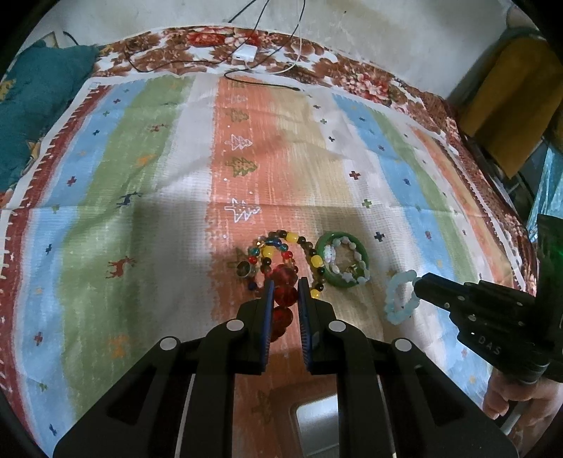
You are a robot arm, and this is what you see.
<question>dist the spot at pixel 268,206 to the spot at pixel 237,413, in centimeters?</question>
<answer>23.5 cm</answer>
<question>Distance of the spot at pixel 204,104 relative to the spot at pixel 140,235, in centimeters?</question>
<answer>28.2 cm</answer>
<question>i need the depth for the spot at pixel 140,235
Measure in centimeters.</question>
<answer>19.9 cm</answer>
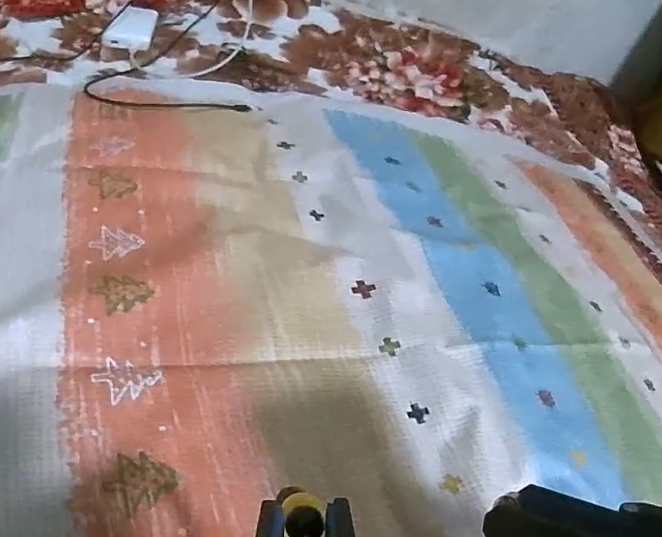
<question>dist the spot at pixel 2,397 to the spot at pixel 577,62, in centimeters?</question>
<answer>140.0 cm</answer>
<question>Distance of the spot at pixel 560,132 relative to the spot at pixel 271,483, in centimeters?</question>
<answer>99.5 cm</answer>
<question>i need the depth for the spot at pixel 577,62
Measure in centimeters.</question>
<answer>120.2 cm</answer>
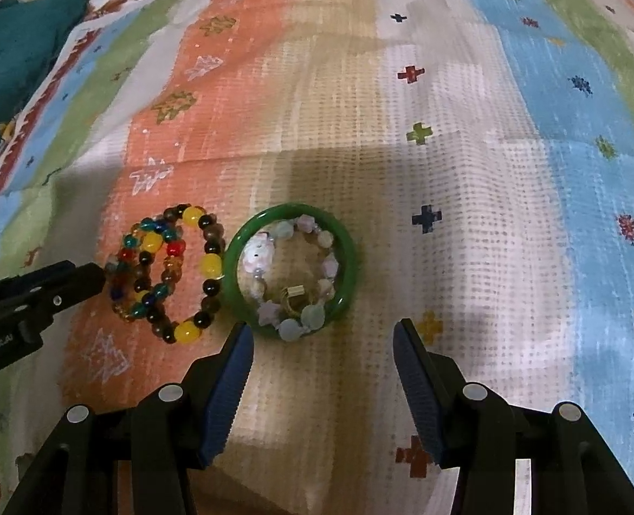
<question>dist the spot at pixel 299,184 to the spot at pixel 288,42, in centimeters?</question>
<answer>16.1 cm</answer>
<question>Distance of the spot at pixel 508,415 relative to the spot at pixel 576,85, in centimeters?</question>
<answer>25.6 cm</answer>
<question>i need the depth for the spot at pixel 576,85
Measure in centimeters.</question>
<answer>17.3 cm</answer>
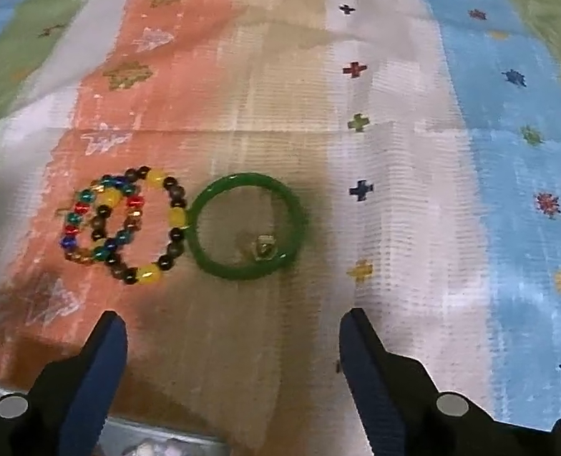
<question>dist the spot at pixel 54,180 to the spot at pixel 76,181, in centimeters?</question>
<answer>2.0 cm</answer>
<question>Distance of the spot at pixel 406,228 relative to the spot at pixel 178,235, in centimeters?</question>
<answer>14.0 cm</answer>
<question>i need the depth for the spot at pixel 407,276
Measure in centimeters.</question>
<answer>24.8 cm</answer>
